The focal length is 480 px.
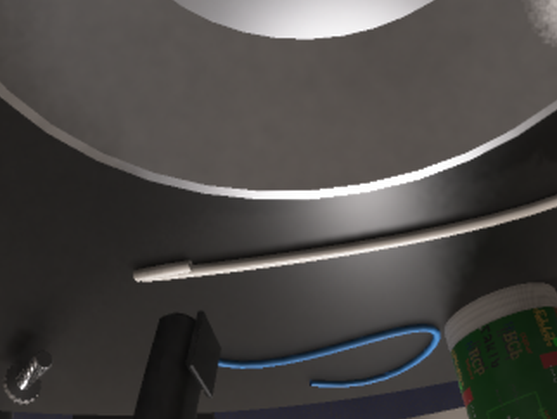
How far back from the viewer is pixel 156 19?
0.10m

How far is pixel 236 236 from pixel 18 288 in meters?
0.11

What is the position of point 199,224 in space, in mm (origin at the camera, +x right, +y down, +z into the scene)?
(-28, 5, 167)

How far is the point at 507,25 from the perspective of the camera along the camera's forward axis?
9.8 centimetres

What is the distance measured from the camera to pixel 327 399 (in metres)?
0.34

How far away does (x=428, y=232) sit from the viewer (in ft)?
0.57

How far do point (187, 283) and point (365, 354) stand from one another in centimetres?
12.8

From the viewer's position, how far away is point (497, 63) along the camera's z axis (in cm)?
10.3

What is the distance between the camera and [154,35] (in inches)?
4.00

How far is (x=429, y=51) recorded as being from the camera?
0.351 ft

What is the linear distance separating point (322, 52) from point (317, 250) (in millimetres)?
87

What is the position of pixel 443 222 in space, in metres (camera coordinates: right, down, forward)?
(0.063, 0.005, 0.176)

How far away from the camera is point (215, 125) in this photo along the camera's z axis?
0.11 metres
